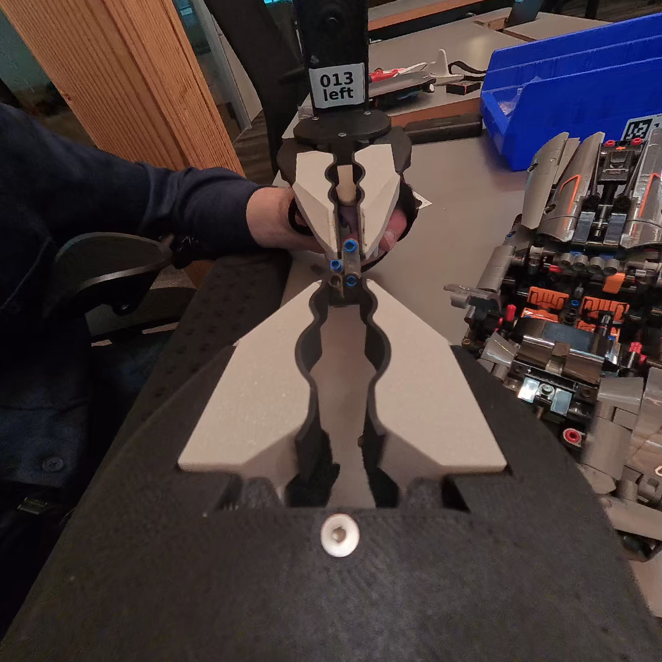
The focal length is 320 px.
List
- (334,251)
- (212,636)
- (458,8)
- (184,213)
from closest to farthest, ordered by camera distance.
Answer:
(212,636), (334,251), (184,213), (458,8)

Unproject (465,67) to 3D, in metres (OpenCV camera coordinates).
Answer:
(0.278, -0.544, 0.618)

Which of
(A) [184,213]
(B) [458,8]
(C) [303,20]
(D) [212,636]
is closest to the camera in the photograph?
(D) [212,636]

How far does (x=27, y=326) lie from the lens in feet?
0.953

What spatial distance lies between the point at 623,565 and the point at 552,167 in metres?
0.288

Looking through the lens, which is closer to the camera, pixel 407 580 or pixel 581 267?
pixel 407 580

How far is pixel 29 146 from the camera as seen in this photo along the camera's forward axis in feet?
0.963

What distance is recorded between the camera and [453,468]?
2.51 inches

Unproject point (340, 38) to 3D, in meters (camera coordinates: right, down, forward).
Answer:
(0.006, -0.188, 0.195)

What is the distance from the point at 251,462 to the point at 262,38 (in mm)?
1640

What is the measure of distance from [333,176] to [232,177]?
0.844 feet

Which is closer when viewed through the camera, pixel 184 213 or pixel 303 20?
pixel 303 20

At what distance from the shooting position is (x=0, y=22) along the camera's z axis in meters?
2.081

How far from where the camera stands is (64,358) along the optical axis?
32.4cm

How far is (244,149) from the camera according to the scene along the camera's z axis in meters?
3.339

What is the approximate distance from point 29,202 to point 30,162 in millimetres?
35

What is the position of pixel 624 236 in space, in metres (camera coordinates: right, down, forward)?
(0.184, -0.060, 0.189)

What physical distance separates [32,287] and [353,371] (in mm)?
287

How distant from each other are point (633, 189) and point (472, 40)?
3.584 ft

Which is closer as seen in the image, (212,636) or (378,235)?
(212,636)

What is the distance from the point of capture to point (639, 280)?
194mm

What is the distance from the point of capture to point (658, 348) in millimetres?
177

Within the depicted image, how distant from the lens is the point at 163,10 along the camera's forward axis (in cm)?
50.8
